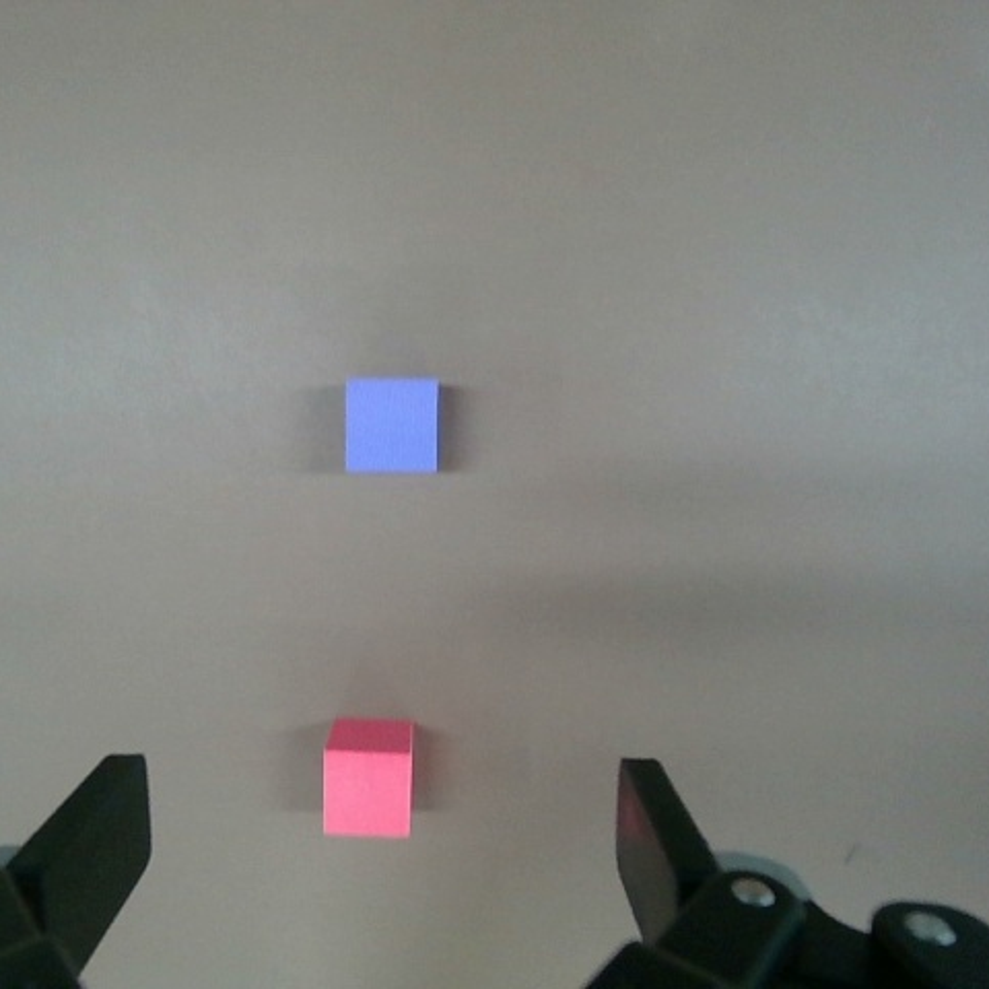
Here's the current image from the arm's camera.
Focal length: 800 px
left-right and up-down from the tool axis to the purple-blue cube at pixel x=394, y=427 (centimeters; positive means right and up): [-1.6, 8.0]
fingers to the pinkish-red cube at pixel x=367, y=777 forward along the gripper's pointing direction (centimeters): 38.0
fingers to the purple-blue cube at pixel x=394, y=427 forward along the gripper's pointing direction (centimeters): 37.0
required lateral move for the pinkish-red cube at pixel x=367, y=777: left
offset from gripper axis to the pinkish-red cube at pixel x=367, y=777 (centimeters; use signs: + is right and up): [-3.6, -16.4]
